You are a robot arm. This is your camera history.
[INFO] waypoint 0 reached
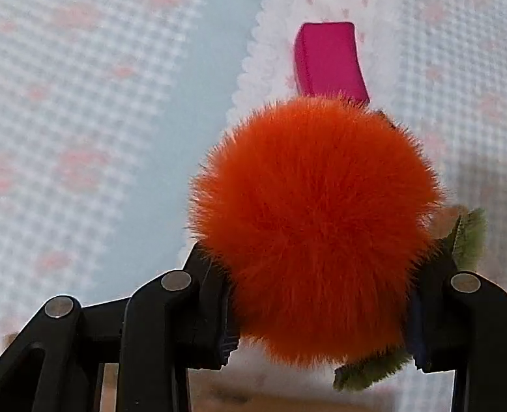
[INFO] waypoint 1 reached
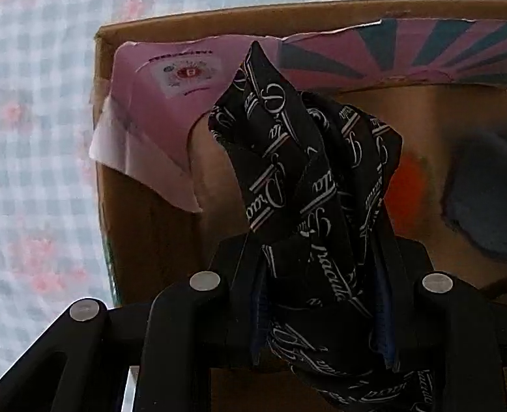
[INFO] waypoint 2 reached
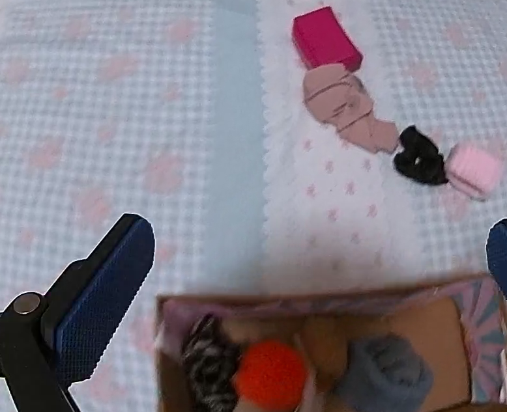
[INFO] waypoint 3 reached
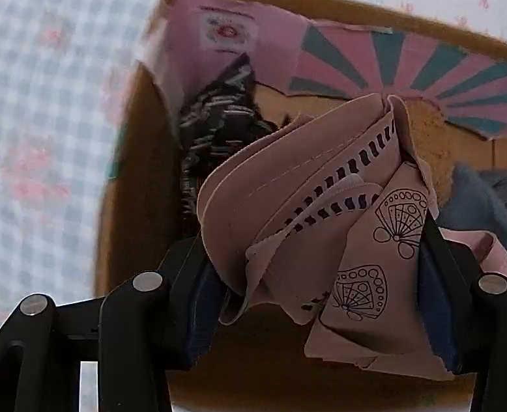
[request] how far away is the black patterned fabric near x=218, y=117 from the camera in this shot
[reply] Approximately 0.191 m.
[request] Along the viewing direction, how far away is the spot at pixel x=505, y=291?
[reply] Approximately 0.069 m.
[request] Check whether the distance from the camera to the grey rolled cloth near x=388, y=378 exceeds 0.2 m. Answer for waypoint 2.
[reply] Yes.
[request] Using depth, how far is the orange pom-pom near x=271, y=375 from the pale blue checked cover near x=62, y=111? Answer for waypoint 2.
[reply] Approximately 0.400 m.
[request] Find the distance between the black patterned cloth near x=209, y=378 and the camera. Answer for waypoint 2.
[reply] Approximately 0.354 m.
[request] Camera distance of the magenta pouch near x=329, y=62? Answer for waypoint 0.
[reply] Approximately 0.380 m.
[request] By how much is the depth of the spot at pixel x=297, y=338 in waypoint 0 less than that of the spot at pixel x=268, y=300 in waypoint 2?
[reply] 0.245 m.
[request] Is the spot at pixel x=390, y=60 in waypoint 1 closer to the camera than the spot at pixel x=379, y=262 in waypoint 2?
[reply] Yes.
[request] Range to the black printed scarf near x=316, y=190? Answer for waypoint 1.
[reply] Approximately 0.090 m.
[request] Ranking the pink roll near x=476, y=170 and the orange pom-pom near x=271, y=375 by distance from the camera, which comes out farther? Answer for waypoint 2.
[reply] The pink roll.
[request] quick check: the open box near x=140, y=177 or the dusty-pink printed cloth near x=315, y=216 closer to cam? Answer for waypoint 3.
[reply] The dusty-pink printed cloth.
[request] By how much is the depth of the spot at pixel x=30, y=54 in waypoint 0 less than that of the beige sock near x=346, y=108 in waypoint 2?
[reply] 0.106 m.
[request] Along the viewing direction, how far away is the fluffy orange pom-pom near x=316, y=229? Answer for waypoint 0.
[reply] Approximately 0.083 m.
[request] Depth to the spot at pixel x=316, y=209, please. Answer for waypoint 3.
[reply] Approximately 0.092 m.
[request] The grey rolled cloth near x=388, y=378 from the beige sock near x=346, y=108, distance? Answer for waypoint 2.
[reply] Approximately 0.315 m.
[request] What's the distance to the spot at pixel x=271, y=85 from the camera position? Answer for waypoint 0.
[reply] Approximately 0.407 m.
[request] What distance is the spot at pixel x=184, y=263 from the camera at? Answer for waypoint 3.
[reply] Approximately 0.091 m.
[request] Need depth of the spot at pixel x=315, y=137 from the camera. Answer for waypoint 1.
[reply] Approximately 0.092 m.
